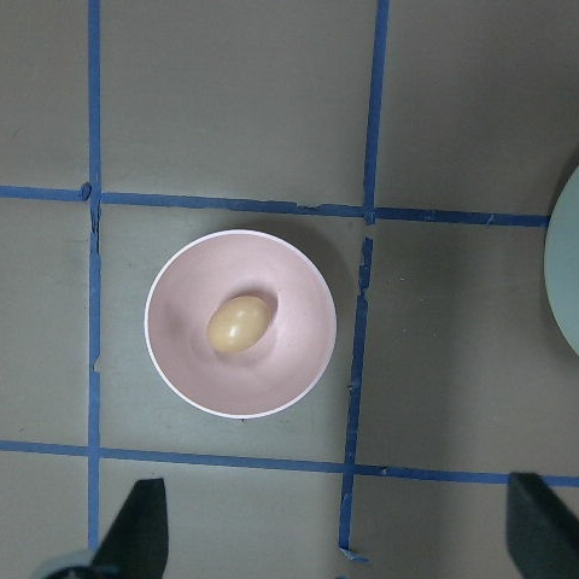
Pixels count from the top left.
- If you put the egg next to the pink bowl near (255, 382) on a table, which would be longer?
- the pink bowl
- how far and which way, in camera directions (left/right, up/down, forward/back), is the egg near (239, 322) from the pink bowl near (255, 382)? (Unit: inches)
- 0.5 inches to the left; 2.1 inches up; 0.8 inches back
